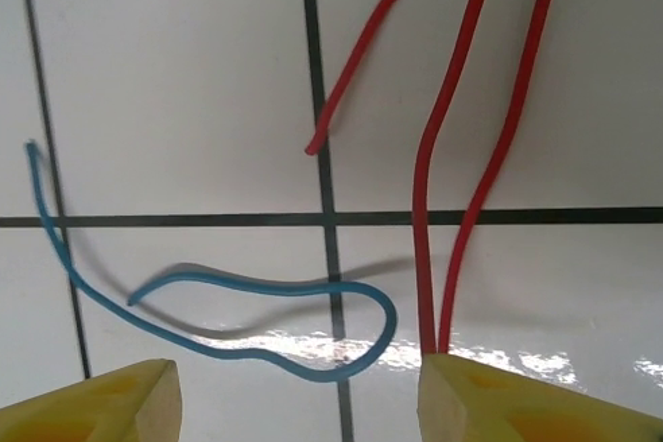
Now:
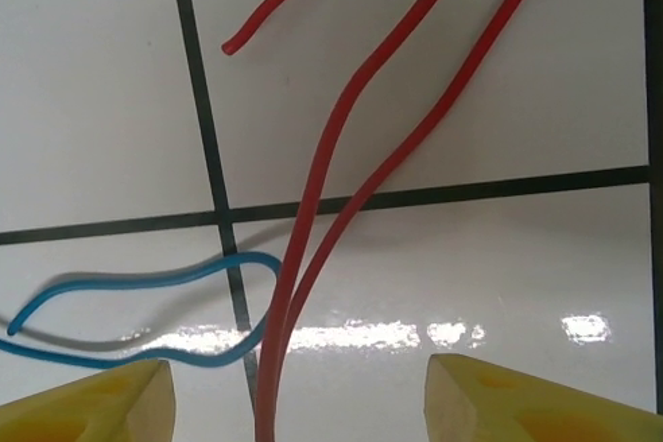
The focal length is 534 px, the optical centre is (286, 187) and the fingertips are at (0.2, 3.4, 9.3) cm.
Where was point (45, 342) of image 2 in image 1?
[158, 319]
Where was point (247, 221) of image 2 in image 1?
[349, 225]
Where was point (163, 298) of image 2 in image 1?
[269, 303]
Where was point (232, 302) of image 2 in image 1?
[331, 316]
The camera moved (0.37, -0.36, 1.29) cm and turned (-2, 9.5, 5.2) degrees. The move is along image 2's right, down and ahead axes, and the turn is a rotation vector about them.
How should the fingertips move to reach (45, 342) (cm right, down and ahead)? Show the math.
Match in image 1: (158, 319)
Lens distortion: small
Without the rotation = (158, 319) rotated by (2, -9.5, -5.2) degrees = (74, 322)
Shift in x = 74 - 45 = 29 px
Pixels from centre = 74 - 286 = -212 px
Depth = (focal length × move right - pixels from centre × move ahead) / shift = (534 × 0.37 - (-212) × 1.29) / 29 = (197.58 - (-273.48)) / 29 = 471.06 / 29 = 16.2 cm
Right of the camera = (x - centre x) × depth / focal length = (45 - 286) × 16.2 / 534 = -7.3 cm
Down from the camera = (y - centre y) × depth / focal length = (342 - 187) × 16.2 / 534 = 4.7 cm
Offset = (right, down, depth) - fingertips = (-7.3, 4.7, 16.2) - (0.2, 3.4, 9.3) = (-7.5, 1.3, 6.9) cm
If I closed now, would that point be between the fingertips? no
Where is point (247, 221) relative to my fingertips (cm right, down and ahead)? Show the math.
Match in image 1: (349, 225)
Lens distortion: small
Without the rotation = (349, 225) rotated by (2, -9.5, -5.2) degrees = (263, 204)
Shift in y = 204 - 221 = -17 px
Pixels from centre = 204 - 187 = 17 px
Depth = (focal length × move down - pixels from centre × move ahead) / shift = (534 × (-0.36) - 17 × 1.29) / (-17) = (-192.24 - 21.93) / (-17) = -214.17 / (-17) = 12.6 cm
Right of the camera = (x - centre x) × depth / focal length = (247 - 286) × 12.6 / 534 = -0.9 cm
Down from the camera = (y - centre y) × depth / focal length = (221 - 187) × 12.6 / 534 = 0.8 cm
Offset = (right, down, depth) - fingertips = (-0.9, 0.8, 12.6) - (0.2, 3.4, 9.3) = (-1.1, -2.6, 3.3) cm
If I closed now, would that point be between the fingertips? no
